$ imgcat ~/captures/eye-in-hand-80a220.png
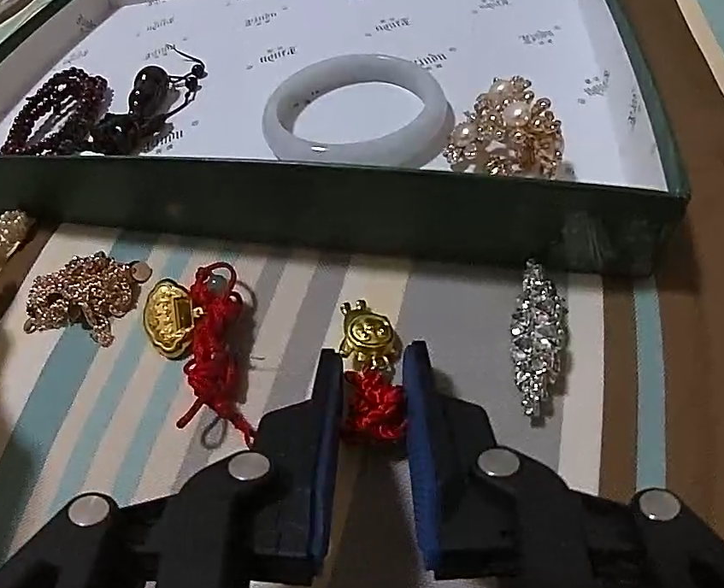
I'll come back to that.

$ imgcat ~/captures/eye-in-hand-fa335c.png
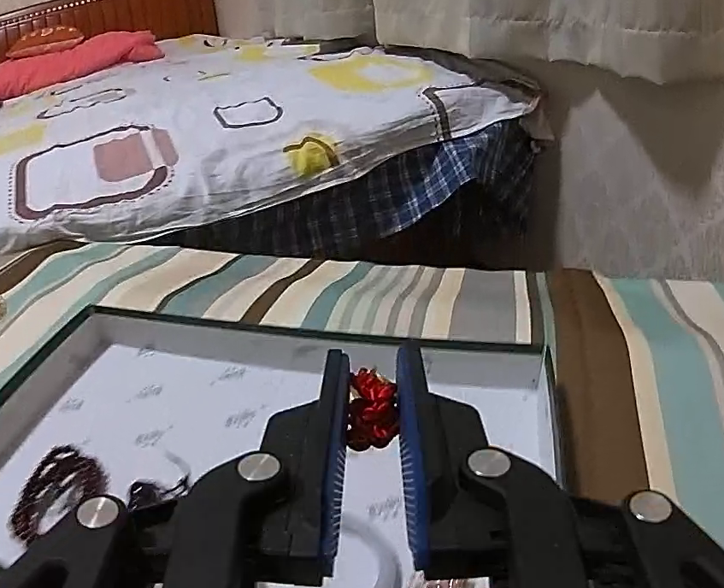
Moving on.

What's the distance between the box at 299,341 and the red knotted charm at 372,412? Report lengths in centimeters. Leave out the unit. 22.1
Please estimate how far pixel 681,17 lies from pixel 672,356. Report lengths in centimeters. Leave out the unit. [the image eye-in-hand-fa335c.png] 51.8
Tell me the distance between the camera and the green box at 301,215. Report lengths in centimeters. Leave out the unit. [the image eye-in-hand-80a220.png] 14.4
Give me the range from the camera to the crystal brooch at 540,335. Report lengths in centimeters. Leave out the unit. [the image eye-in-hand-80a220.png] 12.5
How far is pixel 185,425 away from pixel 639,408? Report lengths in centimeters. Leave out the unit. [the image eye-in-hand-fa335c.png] 27.3
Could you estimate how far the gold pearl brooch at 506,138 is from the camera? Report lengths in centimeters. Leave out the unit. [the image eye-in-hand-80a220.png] 15.4
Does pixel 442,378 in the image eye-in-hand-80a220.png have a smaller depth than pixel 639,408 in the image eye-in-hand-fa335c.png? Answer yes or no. yes
